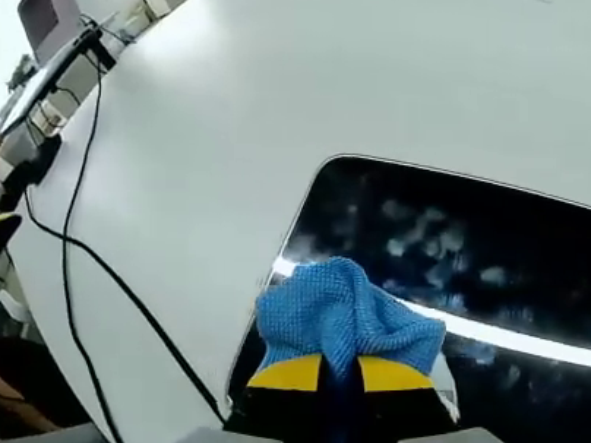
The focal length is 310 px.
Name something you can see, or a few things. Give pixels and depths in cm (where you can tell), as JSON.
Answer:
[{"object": "mirror", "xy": [525, 288]}, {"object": "white counter", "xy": [277, 69], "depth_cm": 26.1}]

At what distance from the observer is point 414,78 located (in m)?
0.201

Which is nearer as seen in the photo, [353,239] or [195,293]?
[353,239]

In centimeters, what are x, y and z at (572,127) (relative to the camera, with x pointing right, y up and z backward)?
(18.6, 6.4, -13.7)

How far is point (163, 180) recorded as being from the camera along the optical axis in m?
0.238

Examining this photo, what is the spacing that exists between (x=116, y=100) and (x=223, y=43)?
0.194m

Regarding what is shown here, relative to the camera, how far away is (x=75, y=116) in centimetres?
47.2

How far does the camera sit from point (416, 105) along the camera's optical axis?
7.37 inches

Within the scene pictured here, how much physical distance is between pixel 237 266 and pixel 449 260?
11.5cm

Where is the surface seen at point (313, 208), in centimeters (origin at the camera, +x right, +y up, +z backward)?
(1.0, 0.7, -17.2)

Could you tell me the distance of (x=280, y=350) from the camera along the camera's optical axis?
116mm

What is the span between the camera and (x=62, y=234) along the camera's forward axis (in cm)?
27.2

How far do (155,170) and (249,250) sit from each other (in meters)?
0.136

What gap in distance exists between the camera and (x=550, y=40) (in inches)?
7.04

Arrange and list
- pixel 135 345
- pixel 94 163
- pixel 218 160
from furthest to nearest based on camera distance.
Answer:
pixel 94 163, pixel 218 160, pixel 135 345

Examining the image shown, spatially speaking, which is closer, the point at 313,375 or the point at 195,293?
the point at 313,375

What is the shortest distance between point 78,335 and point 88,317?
0.022 m

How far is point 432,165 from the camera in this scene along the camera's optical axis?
16.2cm
